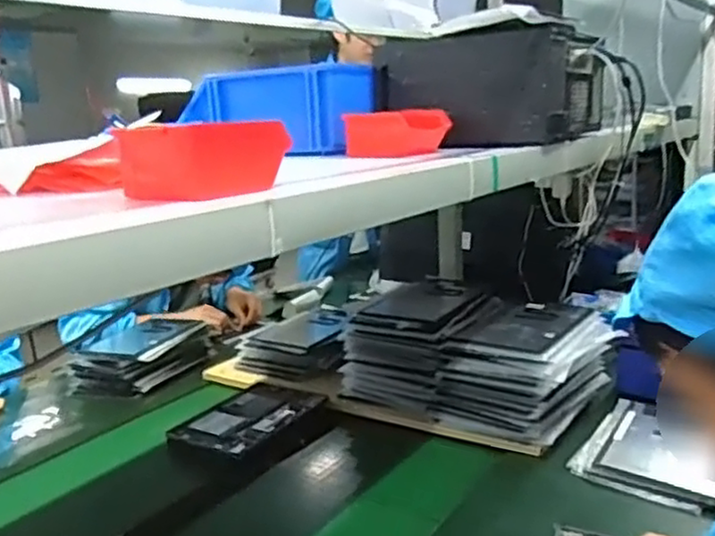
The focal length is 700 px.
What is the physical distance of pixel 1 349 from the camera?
157.9 cm

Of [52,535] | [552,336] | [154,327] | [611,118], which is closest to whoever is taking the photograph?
[52,535]

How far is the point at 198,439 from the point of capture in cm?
117.8

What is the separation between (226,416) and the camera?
124.1 centimetres

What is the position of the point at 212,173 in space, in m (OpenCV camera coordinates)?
(-0.136, -0.089, 0.652)

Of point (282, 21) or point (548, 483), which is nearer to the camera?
point (548, 483)

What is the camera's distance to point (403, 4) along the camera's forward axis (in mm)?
2028

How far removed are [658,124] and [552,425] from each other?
107.5 cm

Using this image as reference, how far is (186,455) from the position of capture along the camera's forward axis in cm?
117.7

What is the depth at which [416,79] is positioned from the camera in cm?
124.4

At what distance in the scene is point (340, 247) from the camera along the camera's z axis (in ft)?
8.41

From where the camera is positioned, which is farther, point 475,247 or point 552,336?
point 475,247

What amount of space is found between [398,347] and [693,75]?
172.6 centimetres

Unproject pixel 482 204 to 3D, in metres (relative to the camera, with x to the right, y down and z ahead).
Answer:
(0.299, -0.154, 1.716)

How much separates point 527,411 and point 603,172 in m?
0.61

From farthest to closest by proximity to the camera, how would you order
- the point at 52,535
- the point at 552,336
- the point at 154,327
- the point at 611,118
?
1. the point at 154,327
2. the point at 611,118
3. the point at 552,336
4. the point at 52,535

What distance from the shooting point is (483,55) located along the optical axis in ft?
3.82

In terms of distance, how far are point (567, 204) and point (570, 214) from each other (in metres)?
0.02

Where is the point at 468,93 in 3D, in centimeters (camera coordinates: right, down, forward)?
(18.7, -29.5, 120.1)

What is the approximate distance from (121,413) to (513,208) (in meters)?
0.98

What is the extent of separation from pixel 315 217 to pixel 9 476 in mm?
785

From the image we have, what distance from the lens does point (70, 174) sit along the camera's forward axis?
777 millimetres
